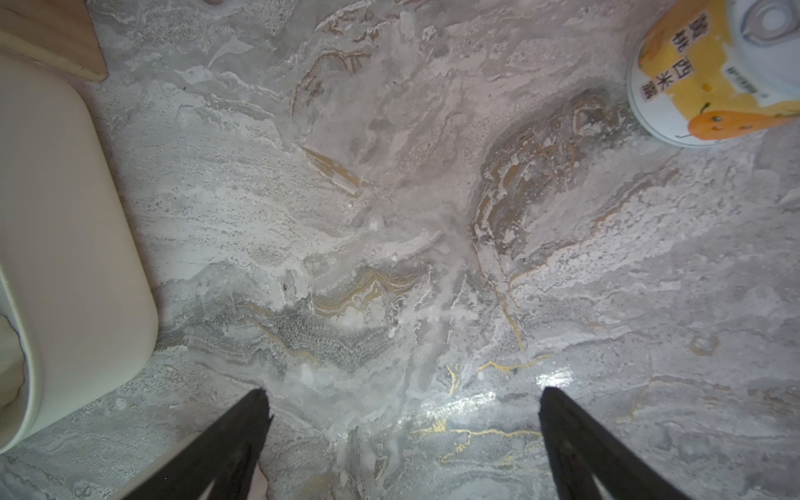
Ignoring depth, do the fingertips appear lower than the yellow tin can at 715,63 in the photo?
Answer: yes
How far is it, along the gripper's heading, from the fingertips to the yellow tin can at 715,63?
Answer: 69 millimeters
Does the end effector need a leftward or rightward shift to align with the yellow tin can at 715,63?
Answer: right
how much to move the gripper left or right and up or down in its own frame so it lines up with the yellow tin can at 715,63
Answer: right: 125 millimeters, up: 99 millimeters
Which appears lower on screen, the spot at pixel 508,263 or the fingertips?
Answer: the fingertips
